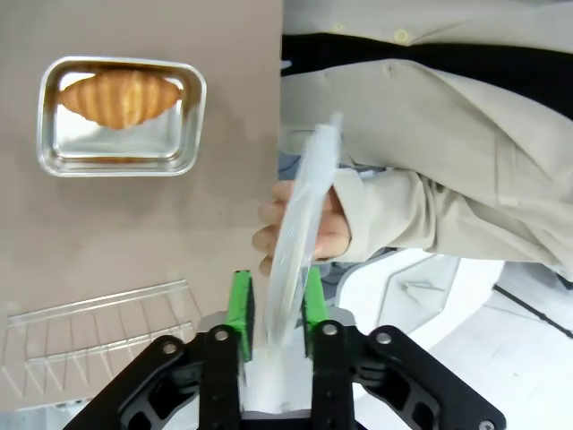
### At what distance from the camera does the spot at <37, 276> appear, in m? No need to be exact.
It's about 0.34 metres away.

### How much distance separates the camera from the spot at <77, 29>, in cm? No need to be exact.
27 centimetres from the camera.

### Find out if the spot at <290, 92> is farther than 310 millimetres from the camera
yep

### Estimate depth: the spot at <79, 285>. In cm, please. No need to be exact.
38 centimetres, roughly.

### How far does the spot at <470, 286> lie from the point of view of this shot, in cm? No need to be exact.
The camera is 114 centimetres from the spot at <470, 286>.

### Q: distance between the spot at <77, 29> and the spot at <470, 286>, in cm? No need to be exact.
It comes to 139 centimetres.

